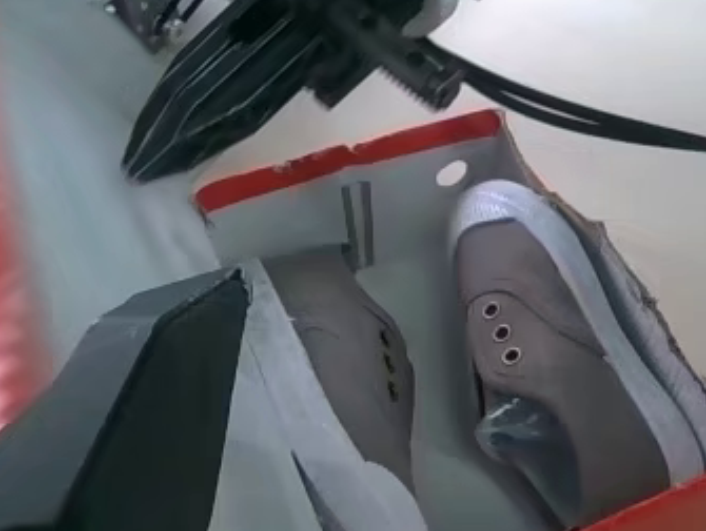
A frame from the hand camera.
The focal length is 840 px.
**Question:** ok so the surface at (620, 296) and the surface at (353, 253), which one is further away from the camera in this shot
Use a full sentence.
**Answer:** Of the surface at (620, 296) and the surface at (353, 253), the camera is farther from the surface at (353, 253).

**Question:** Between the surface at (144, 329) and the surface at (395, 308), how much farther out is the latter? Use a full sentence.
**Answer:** From the camera, the surface at (395, 308) is more distant than the surface at (144, 329) by 30.7 centimeters.

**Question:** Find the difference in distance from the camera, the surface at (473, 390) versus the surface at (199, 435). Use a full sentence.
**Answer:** Relative to the surface at (199, 435), the surface at (473, 390) is further back by 26.4 centimeters.

